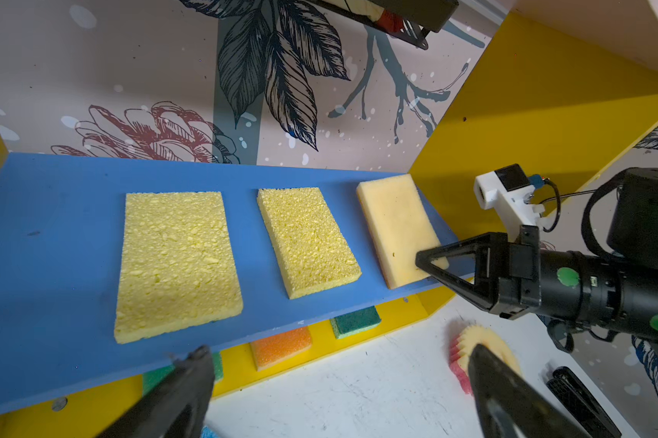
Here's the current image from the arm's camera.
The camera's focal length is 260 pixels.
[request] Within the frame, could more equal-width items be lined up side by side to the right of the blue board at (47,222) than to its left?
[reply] yes
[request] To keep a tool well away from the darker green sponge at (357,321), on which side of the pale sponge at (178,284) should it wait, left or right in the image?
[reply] left
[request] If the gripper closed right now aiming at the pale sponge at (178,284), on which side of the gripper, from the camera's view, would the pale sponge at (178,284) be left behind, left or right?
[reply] left
